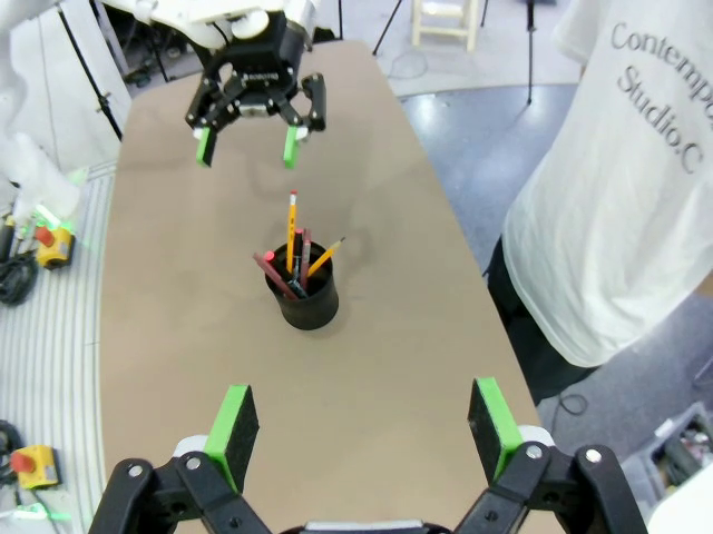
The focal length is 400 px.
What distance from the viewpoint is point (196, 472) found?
0.292 ft

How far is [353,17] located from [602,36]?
295.3cm

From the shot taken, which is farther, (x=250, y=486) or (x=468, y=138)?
(x=468, y=138)

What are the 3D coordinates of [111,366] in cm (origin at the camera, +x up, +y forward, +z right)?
(-13.5, 52.6, -37.1)

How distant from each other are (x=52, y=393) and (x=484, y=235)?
1.67 metres

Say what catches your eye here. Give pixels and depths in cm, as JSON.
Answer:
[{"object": "pens", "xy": [291, 247], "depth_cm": 47.5}, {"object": "pen holder", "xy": [305, 304], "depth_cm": 48.0}]

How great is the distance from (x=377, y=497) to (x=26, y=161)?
0.96 meters

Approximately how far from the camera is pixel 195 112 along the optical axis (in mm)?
392

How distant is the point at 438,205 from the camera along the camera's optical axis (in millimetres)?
638

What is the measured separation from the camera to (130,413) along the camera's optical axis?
493mm

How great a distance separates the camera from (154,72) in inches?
97.34

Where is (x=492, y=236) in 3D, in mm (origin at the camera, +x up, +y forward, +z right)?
(184, 1726, 605)

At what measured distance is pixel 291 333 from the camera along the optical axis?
1.792 ft

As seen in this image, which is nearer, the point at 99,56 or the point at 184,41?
the point at 99,56

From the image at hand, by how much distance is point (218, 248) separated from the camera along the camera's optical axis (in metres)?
0.62

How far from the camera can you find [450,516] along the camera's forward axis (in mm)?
422

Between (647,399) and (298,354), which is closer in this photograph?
(298,354)

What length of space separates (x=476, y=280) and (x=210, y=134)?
1.333 feet
